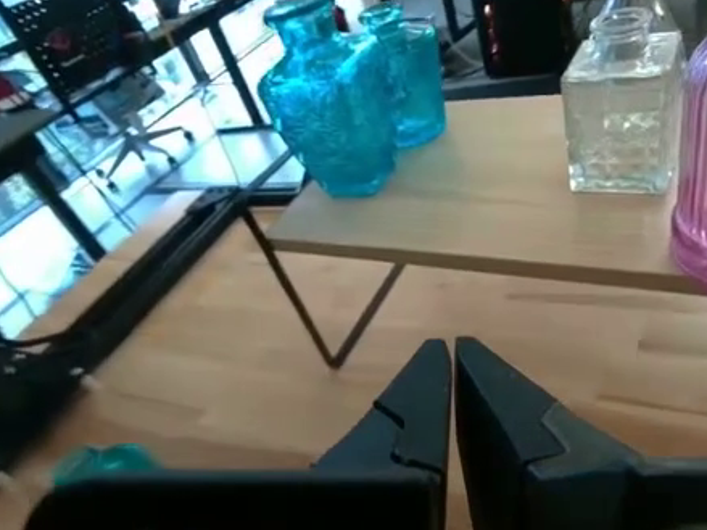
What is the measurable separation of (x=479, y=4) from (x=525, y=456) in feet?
10.01

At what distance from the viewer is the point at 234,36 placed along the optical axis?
3564 mm

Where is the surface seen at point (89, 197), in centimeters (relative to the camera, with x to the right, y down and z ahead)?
(-161.4, -41.5, 335.1)

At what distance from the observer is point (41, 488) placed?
47.1 centimetres

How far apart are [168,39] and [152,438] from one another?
89.99 inches

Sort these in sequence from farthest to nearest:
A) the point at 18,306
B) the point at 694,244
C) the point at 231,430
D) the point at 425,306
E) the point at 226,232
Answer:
the point at 18,306 → the point at 226,232 → the point at 425,306 → the point at 231,430 → the point at 694,244

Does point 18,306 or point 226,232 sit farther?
point 18,306

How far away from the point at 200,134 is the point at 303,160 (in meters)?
3.53

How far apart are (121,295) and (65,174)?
308.5 centimetres

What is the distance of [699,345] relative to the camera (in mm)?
353

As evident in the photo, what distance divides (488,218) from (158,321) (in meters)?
0.44

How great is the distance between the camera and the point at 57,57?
6.464 ft

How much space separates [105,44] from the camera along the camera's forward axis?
211.5cm

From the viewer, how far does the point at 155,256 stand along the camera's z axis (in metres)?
0.69

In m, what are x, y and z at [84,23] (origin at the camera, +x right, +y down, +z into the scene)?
(-1.003, -0.906, 2.044)

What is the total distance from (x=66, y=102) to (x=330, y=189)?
6.665 feet

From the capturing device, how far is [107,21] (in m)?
2.12

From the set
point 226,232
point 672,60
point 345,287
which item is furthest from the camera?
point 226,232

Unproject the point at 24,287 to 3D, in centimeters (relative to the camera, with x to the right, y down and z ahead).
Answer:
(-163.9, 11.5, 275.2)

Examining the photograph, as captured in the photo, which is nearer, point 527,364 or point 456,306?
point 527,364

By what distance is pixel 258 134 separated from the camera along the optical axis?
338.3 centimetres

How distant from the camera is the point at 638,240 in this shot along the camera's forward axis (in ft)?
0.82

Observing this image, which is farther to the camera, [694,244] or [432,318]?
[432,318]
